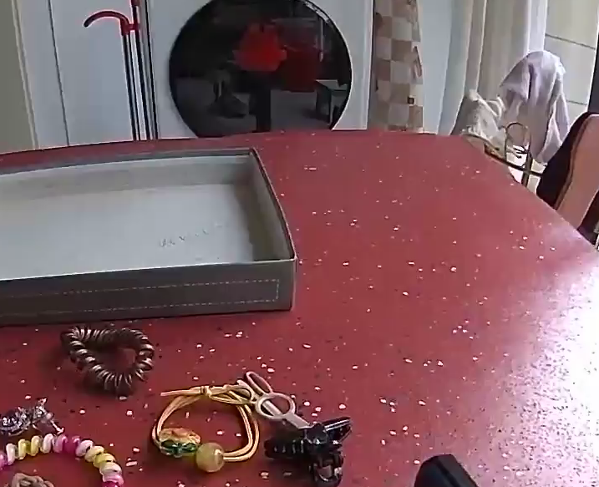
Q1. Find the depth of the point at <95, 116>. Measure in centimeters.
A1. 135.3 centimeters

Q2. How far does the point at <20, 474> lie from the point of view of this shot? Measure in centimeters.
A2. 18.8 centimeters

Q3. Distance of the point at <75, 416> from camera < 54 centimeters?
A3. yes

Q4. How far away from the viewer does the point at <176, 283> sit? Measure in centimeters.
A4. 29.7 centimeters

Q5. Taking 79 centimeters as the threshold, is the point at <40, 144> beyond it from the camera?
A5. yes

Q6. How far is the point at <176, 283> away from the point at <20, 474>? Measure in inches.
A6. 5.6 inches

